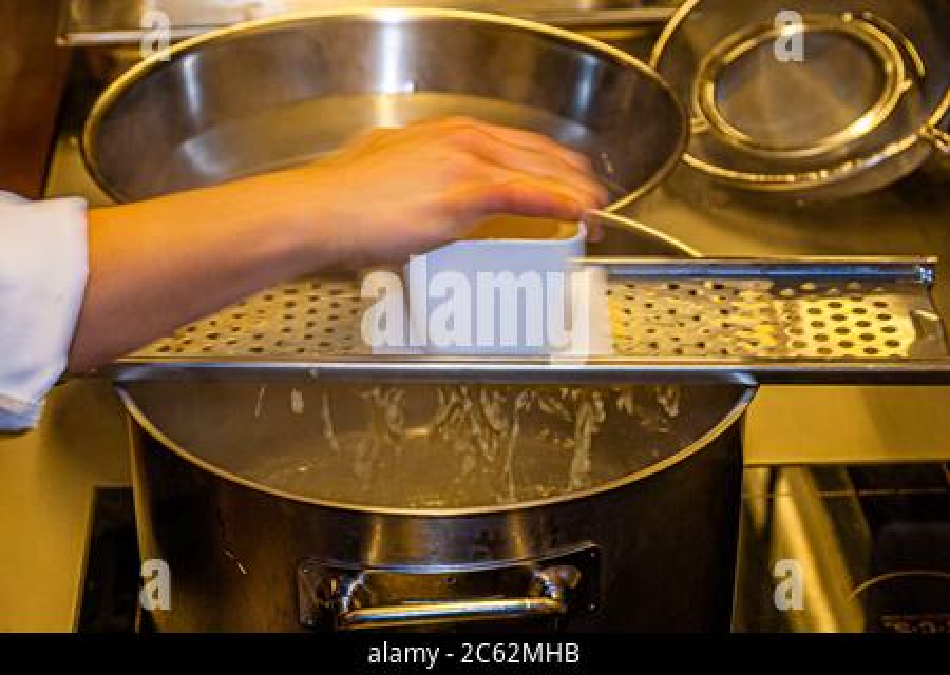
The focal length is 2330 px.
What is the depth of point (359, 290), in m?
1.39
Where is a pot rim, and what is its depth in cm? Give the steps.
Location: (471, 511)
Edges: (148, 435), (756, 391)
Span in pixels = √((756 − 148)² + (435 − 391)²) = 610 px
Real span ≈ 33.8 cm
Distance = focal length × real span / span in pixels = 2330 × 33.8 / 610 = 129.1 cm
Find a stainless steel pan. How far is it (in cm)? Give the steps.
Location: (366, 89)
Edges: (96, 106), (666, 89)
Span in pixels = √((666 − 96)² + (106 − 89)²) = 570 px
Real span ≈ 41.1 cm
Distance = focal length × real span / span in pixels = 2330 × 41.1 / 570 = 168.0 cm
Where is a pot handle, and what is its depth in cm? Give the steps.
Location: (448, 593)
Edges: (298, 602), (598, 585)
Span in pixels = √((598 − 298)² + (602 − 585)²) = 300 px
Real span ≈ 16.3 cm
Distance = focal length × real span / span in pixels = 2330 × 16.3 / 300 = 126.6 cm
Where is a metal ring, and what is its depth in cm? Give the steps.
Location: (807, 26)
Edges: (695, 100), (904, 70)
Span in pixels = √((904 − 695)² + (100 − 70)²) = 211 px
Real span ≈ 15.2 cm
Distance = focal length × real span / span in pixels = 2330 × 15.2 / 211 = 167.8 cm
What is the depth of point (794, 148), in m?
1.65
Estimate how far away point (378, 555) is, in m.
1.25
